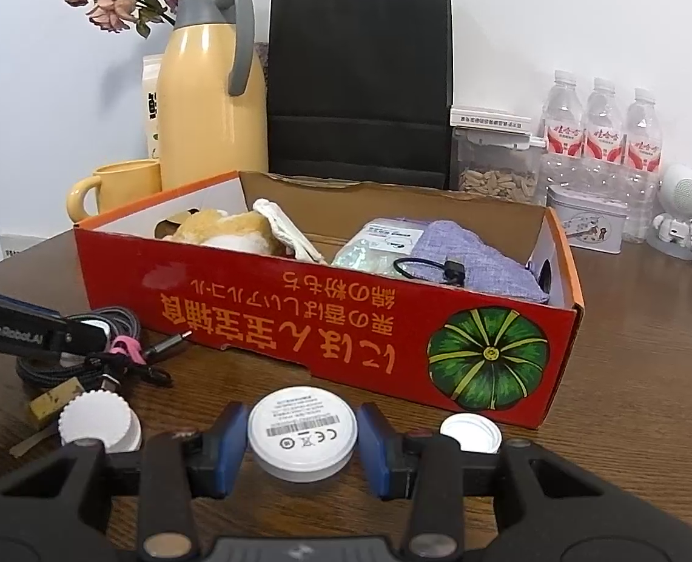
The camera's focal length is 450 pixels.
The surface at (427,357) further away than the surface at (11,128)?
no
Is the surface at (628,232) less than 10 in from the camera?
no
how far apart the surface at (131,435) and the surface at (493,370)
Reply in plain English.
Around 6.8 in, point to point.
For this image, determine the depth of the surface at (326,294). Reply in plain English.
I'd estimate 8.9 in.
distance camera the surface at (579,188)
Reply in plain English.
Close to 22.3 in.
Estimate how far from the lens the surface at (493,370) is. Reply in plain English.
Its depth is about 8.2 in.
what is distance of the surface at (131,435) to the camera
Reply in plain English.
Looks like 7.1 in.
